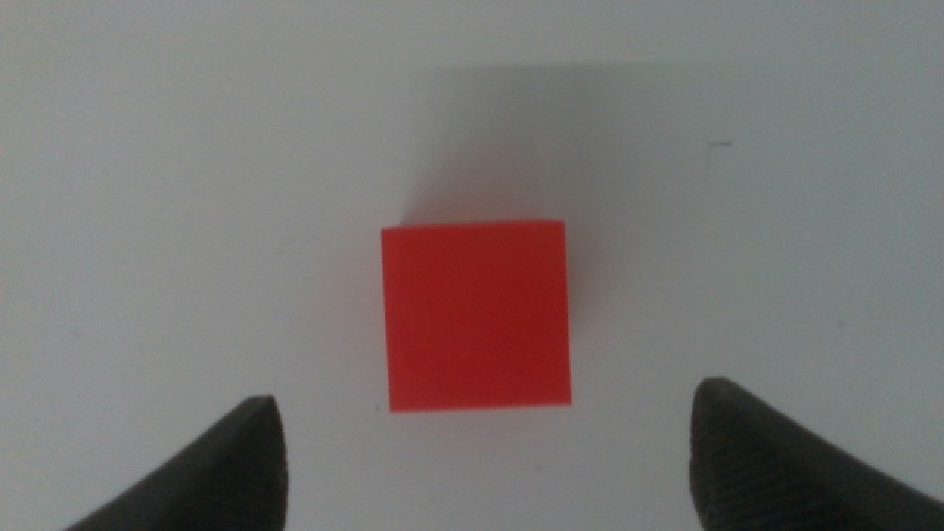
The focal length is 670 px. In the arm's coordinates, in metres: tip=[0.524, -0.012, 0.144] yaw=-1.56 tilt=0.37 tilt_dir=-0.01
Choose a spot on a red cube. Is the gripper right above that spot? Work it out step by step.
Red cube: pixel (474, 273)
Going straight down, the gripper lands at: (491, 370)
Offset right in the image ~ -0.004 m
Offset up in the image ~ 0.026 m
Image right, in the arm's axes = (cos(yaw), sin(yaw)) = (cos(-1.56), sin(-1.56)) = (0.011, -1.000)
Image up, in the arm's axes = (-sin(yaw), cos(yaw)) = (1.000, 0.011)
Move = offset right * image right + offset up * image up = -0.004 * (0.011, -1.000) + 0.026 * (1.000, 0.011) = (0.026, 0.004) m
Target = tip + move = (0.524, -0.012) + (0.026, 0.004) = (0.550, -0.008) m
Distance to move = sqrt(0.026**2 + 0.004**2) = 0.026 m
Lined up (within 0.02 m)? 0.026 >= 0.02, so no
